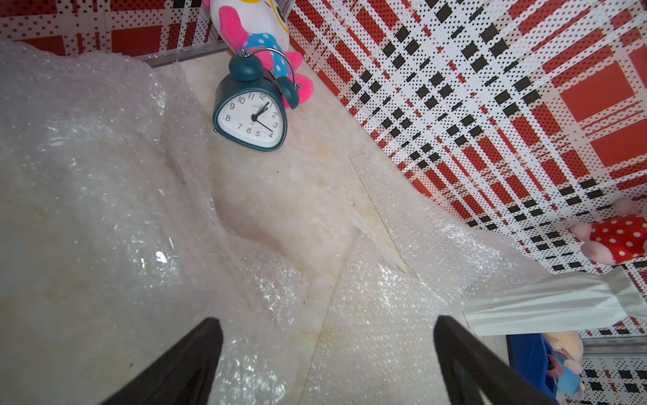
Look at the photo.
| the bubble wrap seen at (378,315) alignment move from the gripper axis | 0.075 meters to the right; 0.196 meters down |
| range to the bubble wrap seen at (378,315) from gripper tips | 0.262 meters |
